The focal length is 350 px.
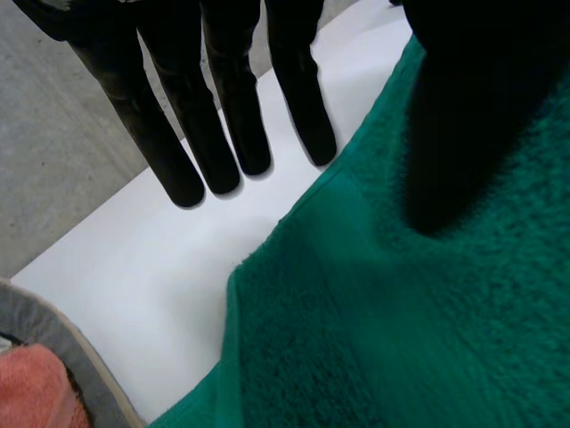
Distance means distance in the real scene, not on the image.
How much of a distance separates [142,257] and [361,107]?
270mm

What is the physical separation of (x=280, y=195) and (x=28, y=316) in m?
0.220

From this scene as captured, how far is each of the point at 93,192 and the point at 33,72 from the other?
165 mm

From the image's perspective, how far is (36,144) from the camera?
448 millimetres

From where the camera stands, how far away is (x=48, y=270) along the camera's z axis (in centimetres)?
42.0

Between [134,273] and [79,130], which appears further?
[79,130]

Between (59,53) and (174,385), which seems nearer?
(174,385)

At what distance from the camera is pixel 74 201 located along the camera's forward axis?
1.596 ft

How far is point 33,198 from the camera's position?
0.455 metres

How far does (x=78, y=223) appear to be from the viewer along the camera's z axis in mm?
494

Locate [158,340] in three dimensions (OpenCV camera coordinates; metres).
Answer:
(-0.091, 0.088, 0.250)

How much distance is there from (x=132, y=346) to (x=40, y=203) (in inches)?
12.44

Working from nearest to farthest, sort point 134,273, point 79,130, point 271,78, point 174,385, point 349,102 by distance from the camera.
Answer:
point 174,385 → point 134,273 → point 349,102 → point 79,130 → point 271,78

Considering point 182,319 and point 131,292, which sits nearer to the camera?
point 182,319

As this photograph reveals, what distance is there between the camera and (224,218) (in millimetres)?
326

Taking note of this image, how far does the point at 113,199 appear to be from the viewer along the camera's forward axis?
507mm

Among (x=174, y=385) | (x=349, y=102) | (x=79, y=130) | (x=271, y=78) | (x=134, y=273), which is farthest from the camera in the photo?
(x=271, y=78)

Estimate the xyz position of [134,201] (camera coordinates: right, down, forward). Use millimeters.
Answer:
(-199, -20, 460)

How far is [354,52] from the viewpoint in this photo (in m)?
0.502

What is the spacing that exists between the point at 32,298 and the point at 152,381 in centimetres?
12.0

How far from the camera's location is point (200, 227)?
0.333 m

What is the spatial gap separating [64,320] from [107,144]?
0.329 meters

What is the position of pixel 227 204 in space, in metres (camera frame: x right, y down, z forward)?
(-0.057, -0.012, 0.342)
